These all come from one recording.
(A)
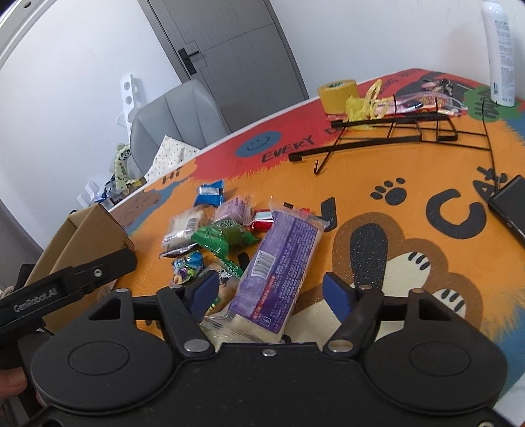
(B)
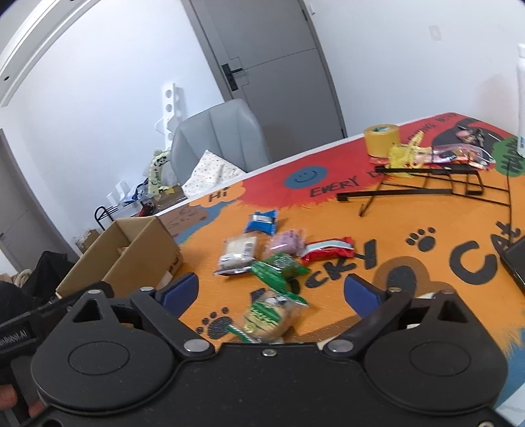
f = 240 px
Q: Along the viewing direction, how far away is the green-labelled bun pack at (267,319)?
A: 24.7 centimeters
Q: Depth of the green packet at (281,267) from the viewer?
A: 28.6 centimeters
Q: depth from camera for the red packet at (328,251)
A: 30.6 centimeters
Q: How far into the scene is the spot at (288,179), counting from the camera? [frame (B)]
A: 53.6 centimeters
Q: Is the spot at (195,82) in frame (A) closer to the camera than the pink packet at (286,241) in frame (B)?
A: no
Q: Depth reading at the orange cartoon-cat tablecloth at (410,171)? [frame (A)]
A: 25.6 centimeters
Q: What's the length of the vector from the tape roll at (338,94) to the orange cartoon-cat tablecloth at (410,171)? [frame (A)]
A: 23.4 centimeters
